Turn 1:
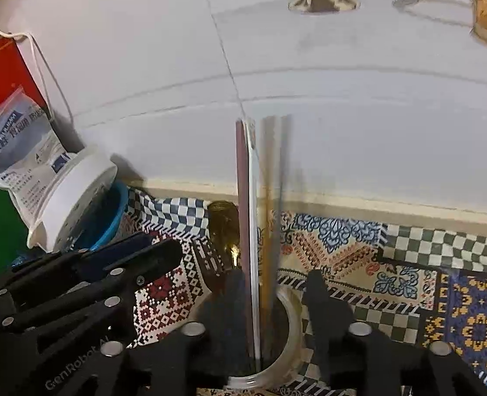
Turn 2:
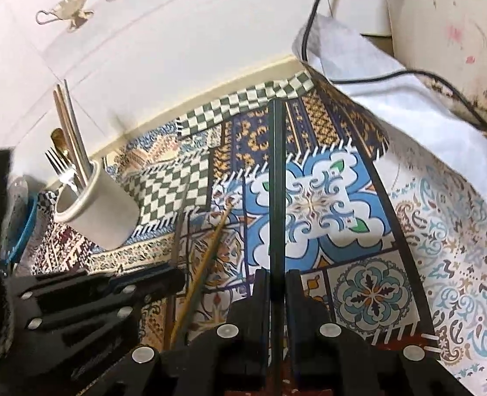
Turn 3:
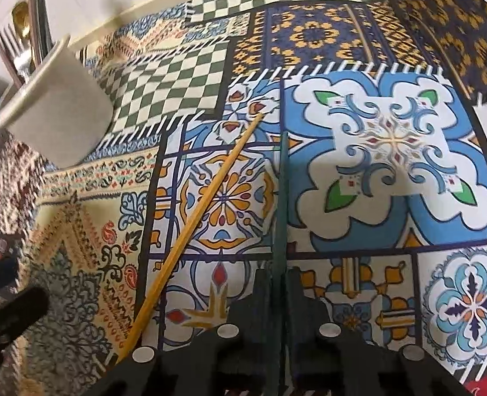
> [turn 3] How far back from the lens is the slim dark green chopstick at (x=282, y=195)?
Its depth is about 5.5 inches.
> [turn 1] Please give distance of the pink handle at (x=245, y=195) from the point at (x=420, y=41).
Best guess: 7.2 inches.
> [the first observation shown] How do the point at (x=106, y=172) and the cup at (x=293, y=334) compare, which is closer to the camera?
The cup at (x=293, y=334) is closer to the camera.
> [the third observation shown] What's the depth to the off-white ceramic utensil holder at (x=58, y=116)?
It's 6.7 inches away.
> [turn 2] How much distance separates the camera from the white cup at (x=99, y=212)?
11.5 inches from the camera.
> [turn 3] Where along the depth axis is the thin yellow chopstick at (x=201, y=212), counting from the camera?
It's roughly 5.9 inches from the lens.
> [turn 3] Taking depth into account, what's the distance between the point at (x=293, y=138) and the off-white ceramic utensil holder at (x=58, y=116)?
Straight line: 7.1 inches.
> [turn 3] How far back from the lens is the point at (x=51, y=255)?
Depth: 7.2 inches.
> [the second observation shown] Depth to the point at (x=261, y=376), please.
The camera is 2.4 inches from the point at (x=261, y=376).
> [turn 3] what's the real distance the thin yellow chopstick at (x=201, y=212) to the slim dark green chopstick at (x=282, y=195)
I get 1.8 inches.
